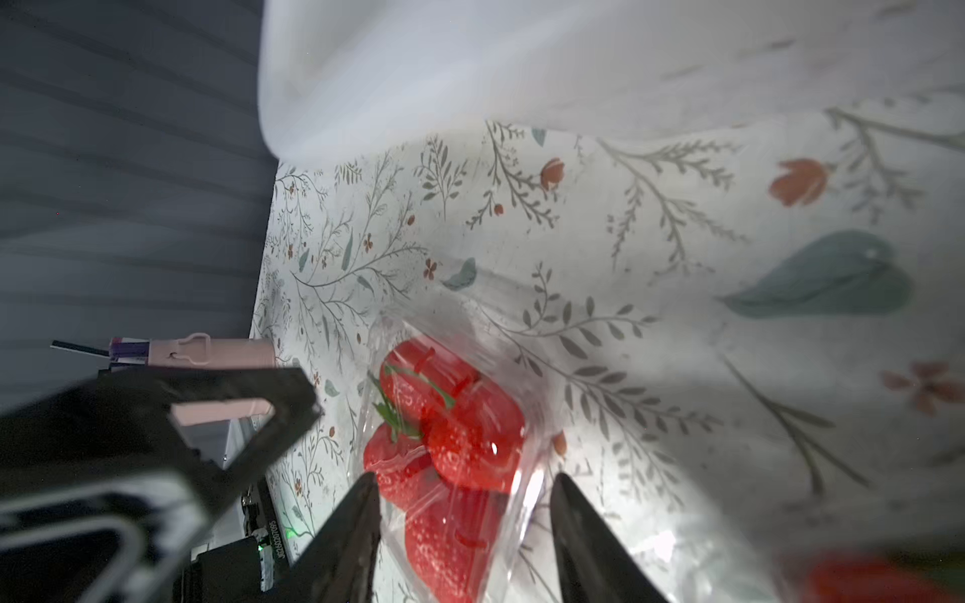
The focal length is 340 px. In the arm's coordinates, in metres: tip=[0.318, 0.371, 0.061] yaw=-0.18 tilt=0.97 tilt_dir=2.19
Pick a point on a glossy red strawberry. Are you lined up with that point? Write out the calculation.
Glossy red strawberry: at (474, 440)
Spot straight below the gripper: (469, 488)
Error right in the image ≈ -0.015 m
Error up in the image ≈ 0.008 m
Image right, in the arm's axes = (cos(yaw), sin(yaw)) = (cos(-0.18), sin(-0.18)) = (0.984, -0.179)
Image up, in the arm's axes = (-sin(yaw), cos(yaw)) = (0.179, 0.984)
Move = error right · image right + error up · image up = -0.015 · (0.984, -0.179) + 0.008 · (0.179, 0.984) = (-0.013, 0.011) m
Goal = tip + move = (0.318, 0.371) + (-0.013, 0.011) = (0.305, 0.382) m
Distance to move = √((-0.013)² + 0.011²) = 0.017 m
Lined up (within 0.02 m)? 0.017 < 0.02, so yes
